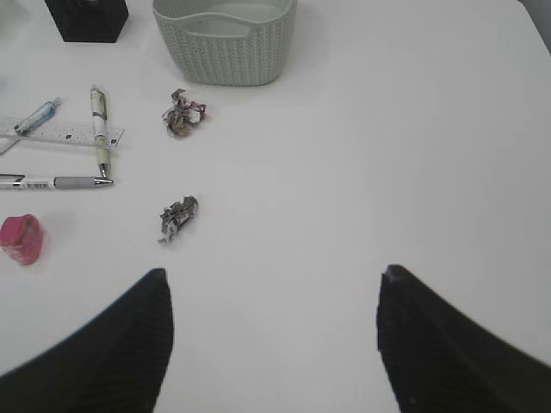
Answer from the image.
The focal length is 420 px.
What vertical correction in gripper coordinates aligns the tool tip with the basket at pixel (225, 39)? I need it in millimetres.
It's 33 millimetres up.
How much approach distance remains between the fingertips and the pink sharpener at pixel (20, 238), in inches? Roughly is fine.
9 inches.
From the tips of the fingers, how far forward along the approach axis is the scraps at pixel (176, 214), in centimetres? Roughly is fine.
25 centimetres more.
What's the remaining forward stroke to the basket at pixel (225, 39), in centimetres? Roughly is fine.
Estimated 37 centimetres.
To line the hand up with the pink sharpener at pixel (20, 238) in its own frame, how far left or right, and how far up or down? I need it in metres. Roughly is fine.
Move 0.21 metres left and 0.11 metres down.
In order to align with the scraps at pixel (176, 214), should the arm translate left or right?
left
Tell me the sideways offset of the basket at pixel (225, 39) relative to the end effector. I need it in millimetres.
It's 42 millimetres left.
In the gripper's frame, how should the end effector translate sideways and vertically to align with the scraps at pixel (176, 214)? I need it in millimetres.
You'd move 84 millimetres left and 108 millimetres down.
